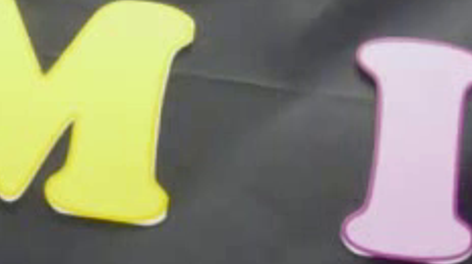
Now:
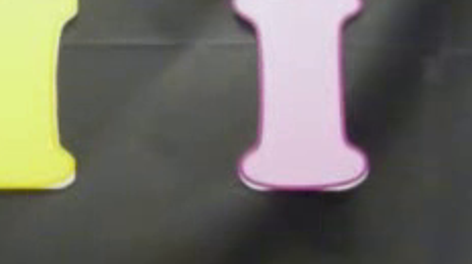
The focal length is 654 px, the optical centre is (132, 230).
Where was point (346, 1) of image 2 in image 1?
out of view
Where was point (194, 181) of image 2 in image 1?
[290, 236]
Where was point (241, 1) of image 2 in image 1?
[365, 53]
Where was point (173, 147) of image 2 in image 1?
[274, 197]
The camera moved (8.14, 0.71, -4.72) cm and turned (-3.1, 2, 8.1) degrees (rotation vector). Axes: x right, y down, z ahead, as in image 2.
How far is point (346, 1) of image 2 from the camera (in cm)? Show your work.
In image 1: out of view, so can't triangulate
Estimated depth ≈ 74.3 cm
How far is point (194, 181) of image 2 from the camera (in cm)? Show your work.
In image 1: (290, 236)
Lens distortion: too large to triangulate
Estimated depth ≈ 81.1 cm
